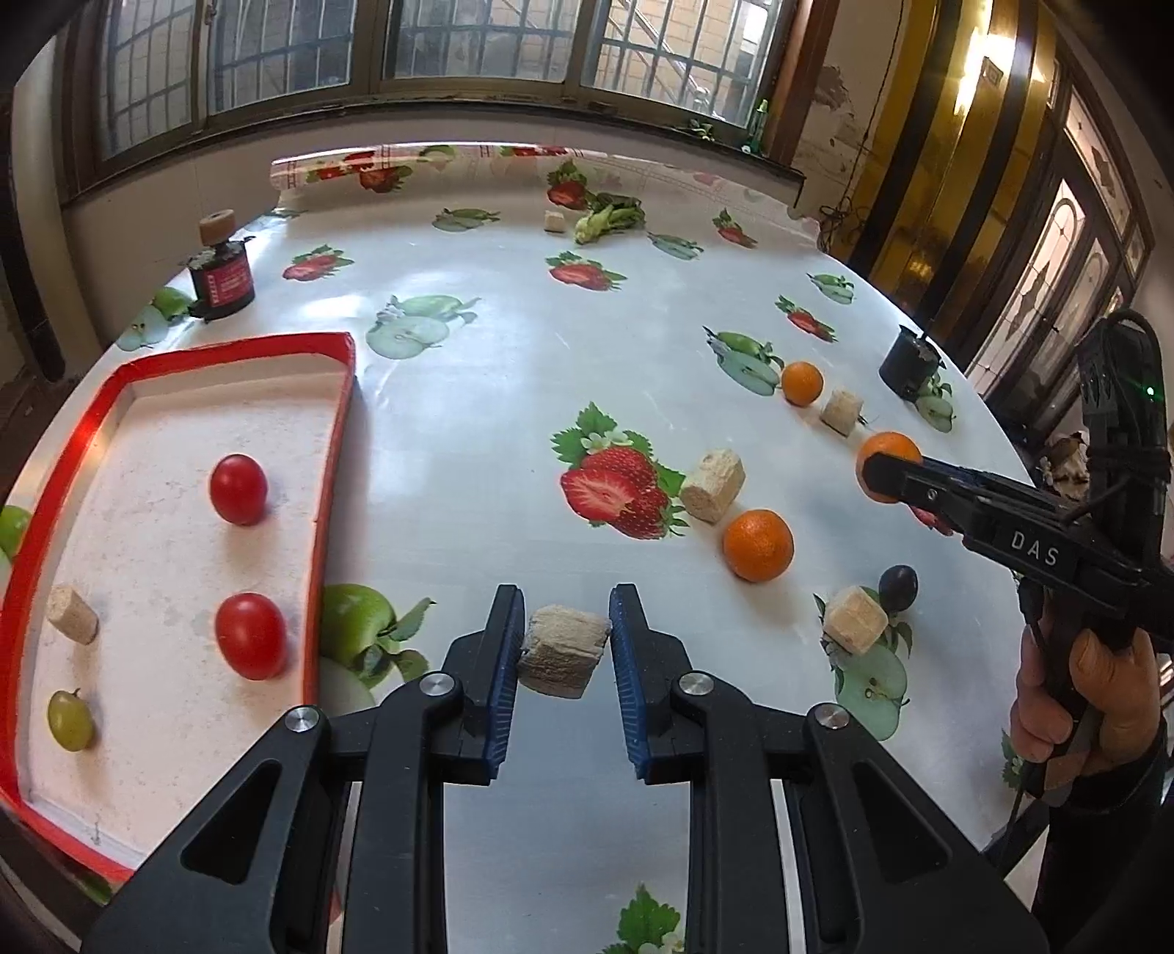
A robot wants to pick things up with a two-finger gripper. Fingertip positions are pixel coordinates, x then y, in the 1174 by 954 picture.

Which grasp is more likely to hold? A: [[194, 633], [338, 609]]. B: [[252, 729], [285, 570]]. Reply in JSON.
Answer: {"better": "B", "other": "blocked"}

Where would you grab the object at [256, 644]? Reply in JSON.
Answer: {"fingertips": [[263, 585], [267, 715]]}

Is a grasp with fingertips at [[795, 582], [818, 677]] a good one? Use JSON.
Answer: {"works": false, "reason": "misses"}

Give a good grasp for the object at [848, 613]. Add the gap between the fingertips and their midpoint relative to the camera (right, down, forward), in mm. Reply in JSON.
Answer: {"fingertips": [[836, 583], [856, 672]], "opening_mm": 52, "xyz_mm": [148, 76, 195]}

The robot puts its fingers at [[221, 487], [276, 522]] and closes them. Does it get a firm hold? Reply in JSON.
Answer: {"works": true}

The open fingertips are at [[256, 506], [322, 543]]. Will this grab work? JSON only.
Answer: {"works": false, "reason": "finger_hits_object"}

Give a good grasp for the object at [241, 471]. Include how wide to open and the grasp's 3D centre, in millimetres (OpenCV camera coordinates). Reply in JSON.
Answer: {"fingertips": [[203, 563], [291, 453]], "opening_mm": 77, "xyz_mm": [-157, 12, 184]}

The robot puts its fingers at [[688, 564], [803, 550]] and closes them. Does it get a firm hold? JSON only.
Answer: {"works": true}

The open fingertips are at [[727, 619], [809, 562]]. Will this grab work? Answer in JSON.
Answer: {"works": false, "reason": "slips"}

